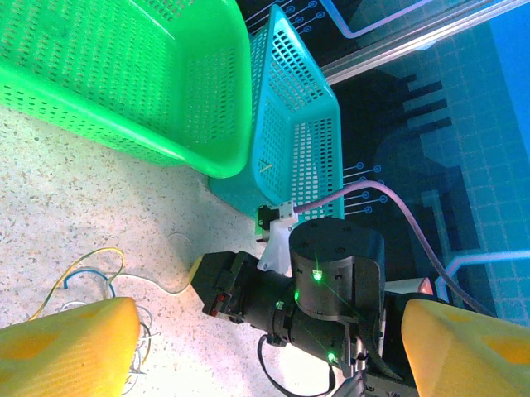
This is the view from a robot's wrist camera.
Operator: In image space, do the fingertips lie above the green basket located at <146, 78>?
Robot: No.
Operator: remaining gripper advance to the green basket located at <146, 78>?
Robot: About 34 centimeters.
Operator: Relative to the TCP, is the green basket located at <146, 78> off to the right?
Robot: No.
